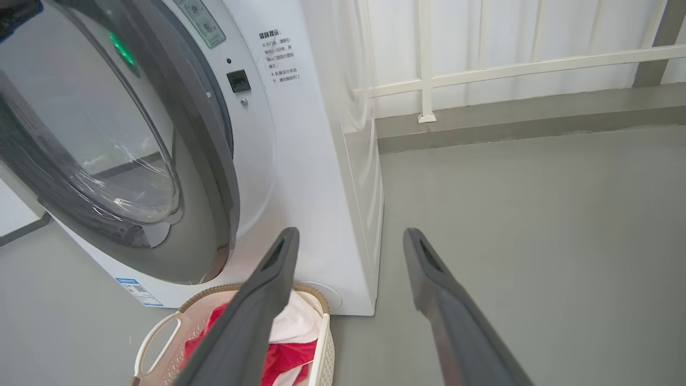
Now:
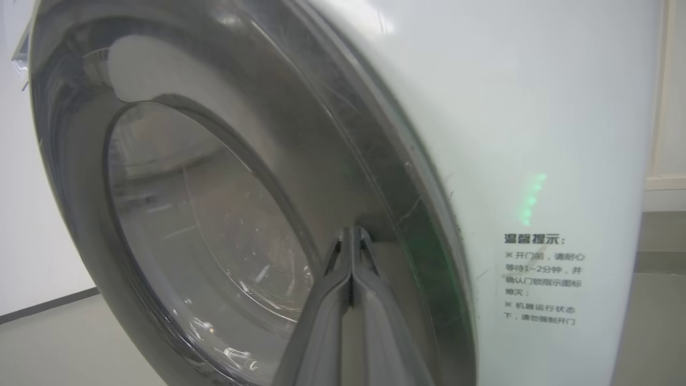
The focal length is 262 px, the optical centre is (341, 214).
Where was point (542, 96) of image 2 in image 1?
out of view
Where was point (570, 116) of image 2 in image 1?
out of view
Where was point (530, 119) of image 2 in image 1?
out of view
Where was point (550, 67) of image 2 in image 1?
out of view
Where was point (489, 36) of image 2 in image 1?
out of view
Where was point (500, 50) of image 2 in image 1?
out of view
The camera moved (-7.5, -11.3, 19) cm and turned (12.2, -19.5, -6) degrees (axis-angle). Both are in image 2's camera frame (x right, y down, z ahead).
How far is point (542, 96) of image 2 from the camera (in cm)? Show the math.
Match in image 1: out of view, so can't triangulate
Depth ≈ 9.0 cm
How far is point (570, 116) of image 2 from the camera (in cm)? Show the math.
Match in image 1: out of view, so can't triangulate
Depth ≈ 9.1 cm
